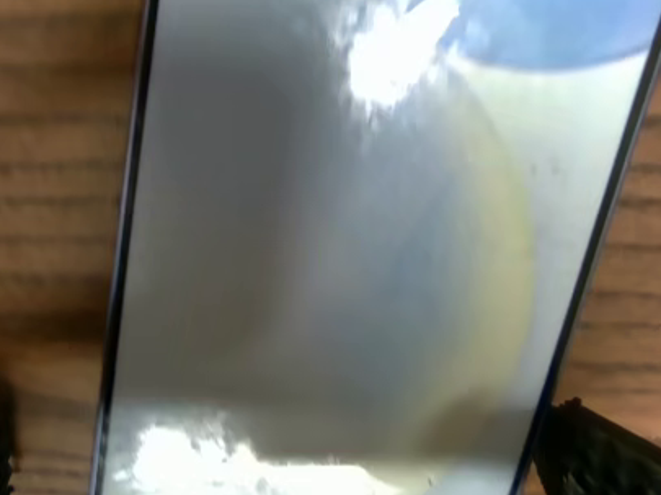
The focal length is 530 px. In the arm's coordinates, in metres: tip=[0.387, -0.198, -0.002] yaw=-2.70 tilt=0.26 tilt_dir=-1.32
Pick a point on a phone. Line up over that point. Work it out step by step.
Phone: at (392, 97)
Where the gripper would land: (255, 426)
Offset right in the picture ≈ 0.022 m
Offset up in the picture ≈ 0.058 m
Picture right, in the arm's axes = (cos(yaw), sin(yaw)) = (cos(-2.70), sin(-2.70)) = (-0.904, -0.427)
Picture up, in the arm's axes = (-sin(yaw), cos(yaw)) = (0.427, -0.904)
Move = offset right × picture right + offset up × picture up = 0.022 × (-0.904, -0.427) + 0.058 × (0.427, -0.904) = (0.005, -0.062) m
New position = tip + move = (0.387, -0.198) + (0.005, -0.062) = (0.392, -0.260) m
Length of the move = √(0.005² + (-0.062)²) = 0.062 m
Lined up before moving (within 0.02 m)? 0.062 ≥ 0.02, so no
